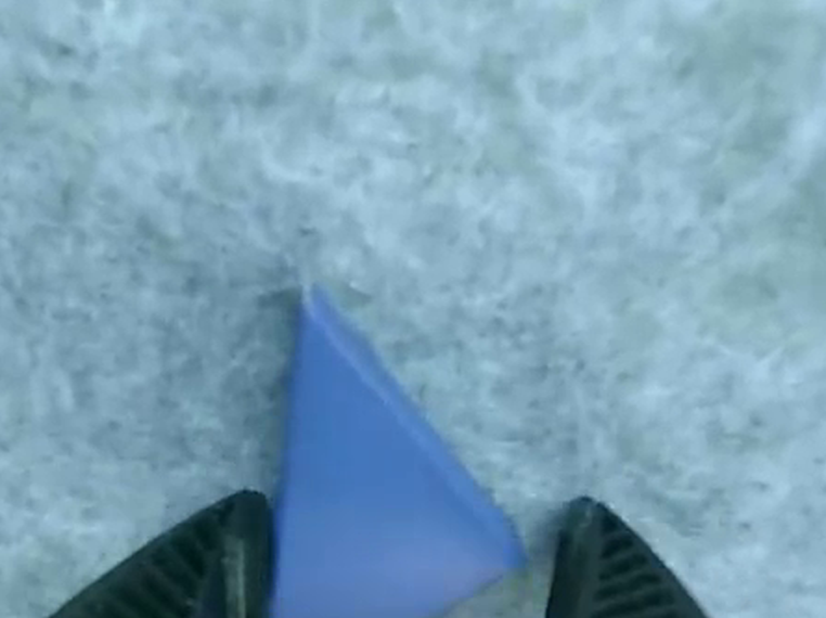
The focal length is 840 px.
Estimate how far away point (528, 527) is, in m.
0.117
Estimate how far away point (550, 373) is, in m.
0.108
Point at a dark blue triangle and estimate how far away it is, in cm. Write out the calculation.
Position in the image: (366, 509)
Endpoints: (278, 500), (510, 528)
Span in pixels = sqrt((510 - 278)**2 + (528 - 500)**2) = 234 px
Real span ~ 3.0 cm
Distance from the camera = focal length * real span / span in pixels = 840 * 3.0 / 234 = 10.8 cm
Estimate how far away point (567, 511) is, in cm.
11.6
